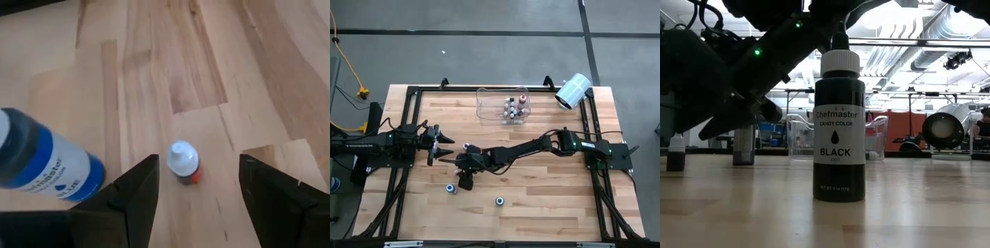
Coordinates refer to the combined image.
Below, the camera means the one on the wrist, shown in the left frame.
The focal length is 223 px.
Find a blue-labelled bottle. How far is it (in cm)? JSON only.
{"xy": [22, 162], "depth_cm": 9.5}
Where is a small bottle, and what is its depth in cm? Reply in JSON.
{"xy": [182, 163], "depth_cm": 11.9}
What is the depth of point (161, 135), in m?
0.17
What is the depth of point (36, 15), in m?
0.26
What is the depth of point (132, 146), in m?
0.17
